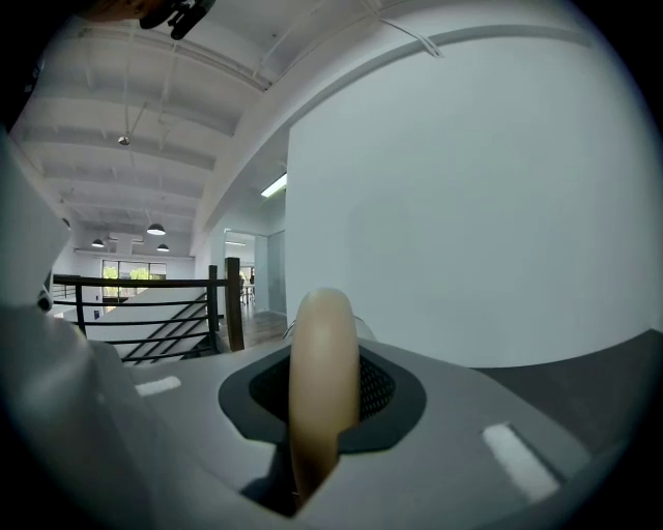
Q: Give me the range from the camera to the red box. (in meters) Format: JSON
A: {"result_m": null}
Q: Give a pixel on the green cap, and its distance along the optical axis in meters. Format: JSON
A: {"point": null, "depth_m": null}
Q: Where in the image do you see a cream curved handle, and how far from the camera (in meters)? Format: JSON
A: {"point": [323, 353], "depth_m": 0.07}
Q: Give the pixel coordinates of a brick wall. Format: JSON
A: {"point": null}
